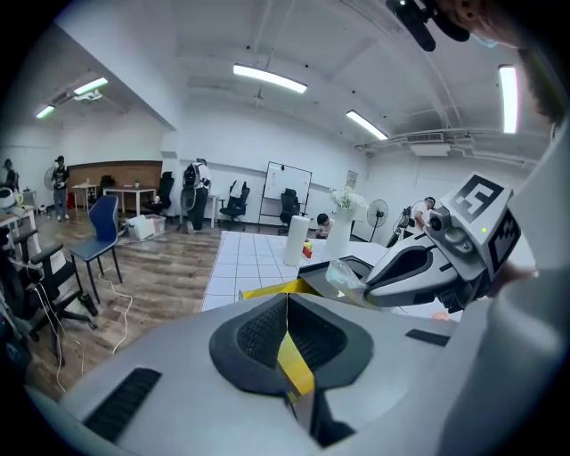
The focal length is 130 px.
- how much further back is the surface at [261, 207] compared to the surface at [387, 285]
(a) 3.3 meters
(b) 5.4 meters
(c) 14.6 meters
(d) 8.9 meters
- (a)
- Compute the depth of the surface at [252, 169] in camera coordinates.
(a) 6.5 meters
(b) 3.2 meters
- (b)
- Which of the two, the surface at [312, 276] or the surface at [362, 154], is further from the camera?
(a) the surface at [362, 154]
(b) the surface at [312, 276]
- (a)
